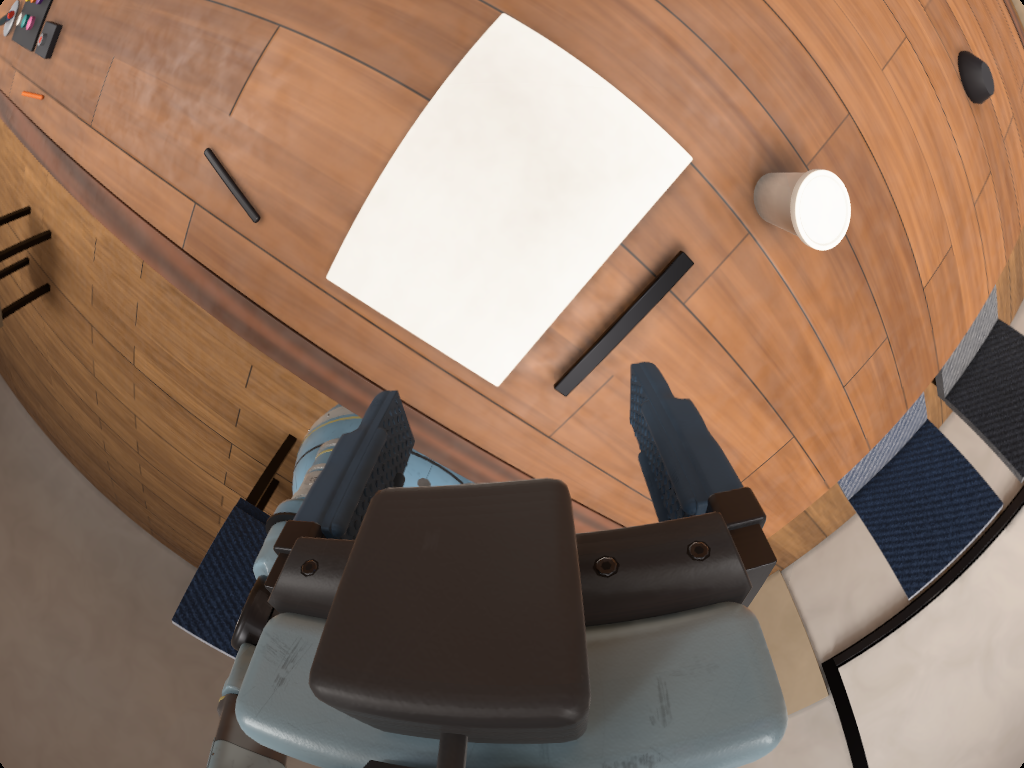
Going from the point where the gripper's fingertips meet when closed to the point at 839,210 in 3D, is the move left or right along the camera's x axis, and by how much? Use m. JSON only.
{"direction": "right", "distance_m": 0.316}

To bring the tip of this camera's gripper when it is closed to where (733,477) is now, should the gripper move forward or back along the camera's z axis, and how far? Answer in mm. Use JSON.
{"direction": "back", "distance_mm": 72}

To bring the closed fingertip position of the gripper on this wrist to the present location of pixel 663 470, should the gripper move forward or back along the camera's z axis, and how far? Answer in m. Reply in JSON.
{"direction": "back", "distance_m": 0.047}

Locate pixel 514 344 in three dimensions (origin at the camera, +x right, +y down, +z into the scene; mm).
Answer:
(3, -44, 425)

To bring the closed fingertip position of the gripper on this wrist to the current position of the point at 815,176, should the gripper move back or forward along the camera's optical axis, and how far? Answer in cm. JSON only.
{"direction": "forward", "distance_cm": 7.7}

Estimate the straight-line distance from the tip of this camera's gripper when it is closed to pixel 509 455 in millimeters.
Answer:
373

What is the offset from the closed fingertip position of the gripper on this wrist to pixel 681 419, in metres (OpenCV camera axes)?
(0.050, 0.002, -0.048)

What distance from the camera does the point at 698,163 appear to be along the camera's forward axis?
320 mm

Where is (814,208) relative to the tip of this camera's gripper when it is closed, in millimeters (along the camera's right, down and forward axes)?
(280, -172, 95)

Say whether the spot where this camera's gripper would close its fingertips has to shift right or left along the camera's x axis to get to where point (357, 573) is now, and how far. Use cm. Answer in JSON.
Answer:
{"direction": "left", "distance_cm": 2.2}

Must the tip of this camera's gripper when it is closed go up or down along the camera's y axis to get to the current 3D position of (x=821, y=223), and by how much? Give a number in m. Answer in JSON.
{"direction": "up", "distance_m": 0.162}

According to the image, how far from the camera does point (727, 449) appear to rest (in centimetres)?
51.6

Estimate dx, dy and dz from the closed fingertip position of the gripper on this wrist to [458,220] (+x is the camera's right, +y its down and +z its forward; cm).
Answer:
(-5.5, -17.1, 19.7)

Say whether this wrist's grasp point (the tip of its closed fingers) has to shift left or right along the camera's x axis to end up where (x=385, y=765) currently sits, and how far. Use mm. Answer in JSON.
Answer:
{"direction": "left", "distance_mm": 19}

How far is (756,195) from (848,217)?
0.11m

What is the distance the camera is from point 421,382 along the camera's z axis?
18.18 inches

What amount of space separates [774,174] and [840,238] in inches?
3.86

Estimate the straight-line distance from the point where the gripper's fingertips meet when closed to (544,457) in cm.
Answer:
37.8

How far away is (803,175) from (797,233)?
0.06 m

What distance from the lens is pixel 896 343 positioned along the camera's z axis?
41.0 cm
